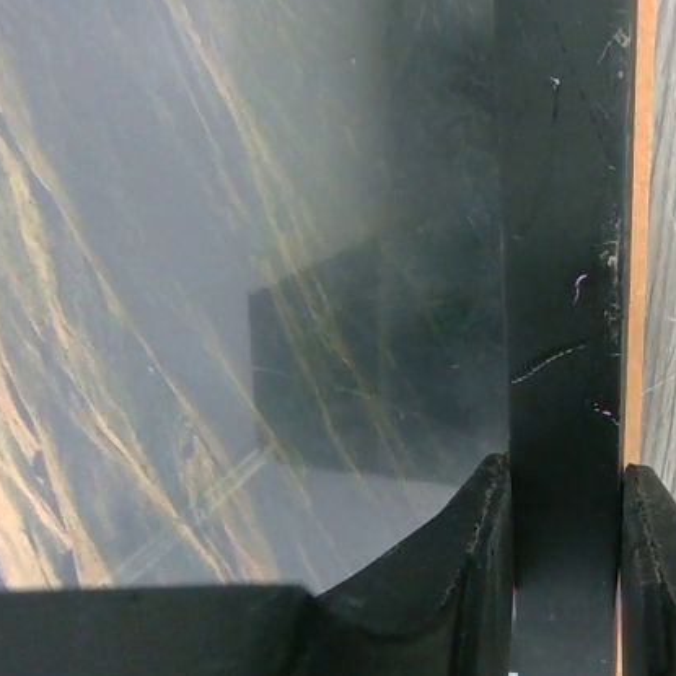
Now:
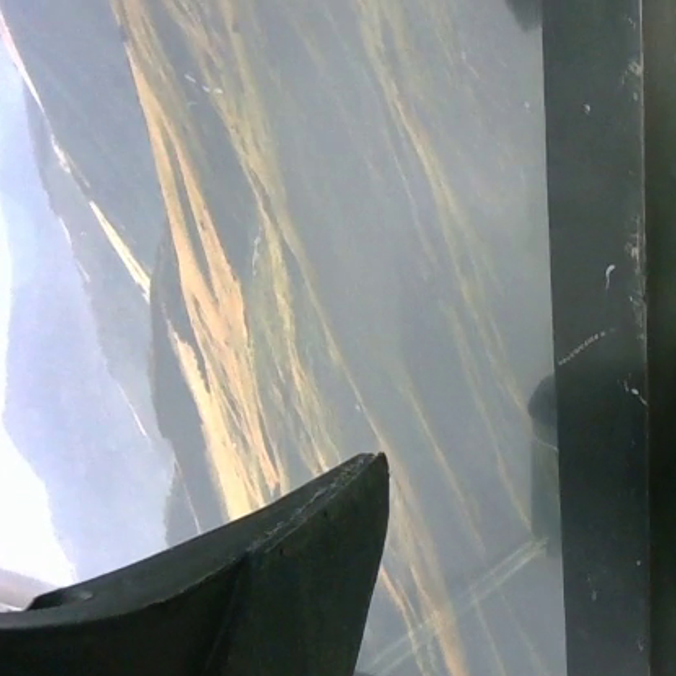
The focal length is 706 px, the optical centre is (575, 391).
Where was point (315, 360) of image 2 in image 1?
[78, 318]
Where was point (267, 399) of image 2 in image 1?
[13, 359]
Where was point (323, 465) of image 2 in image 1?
[94, 428]
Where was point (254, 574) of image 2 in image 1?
on the gripper
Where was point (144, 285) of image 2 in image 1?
out of view
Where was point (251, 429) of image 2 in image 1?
out of view
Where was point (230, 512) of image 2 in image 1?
out of view
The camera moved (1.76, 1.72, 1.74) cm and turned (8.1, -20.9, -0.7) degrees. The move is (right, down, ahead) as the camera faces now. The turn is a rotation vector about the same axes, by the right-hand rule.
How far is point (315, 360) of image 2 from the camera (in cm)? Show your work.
Same point in image 1: (78, 318)
Lens distortion: too large to triangulate
Estimated depth ≈ 19.9 cm
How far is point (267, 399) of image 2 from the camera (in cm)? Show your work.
Same point in image 1: (13, 359)
Lens distortion: too large to triangulate
Estimated depth ≈ 21.0 cm
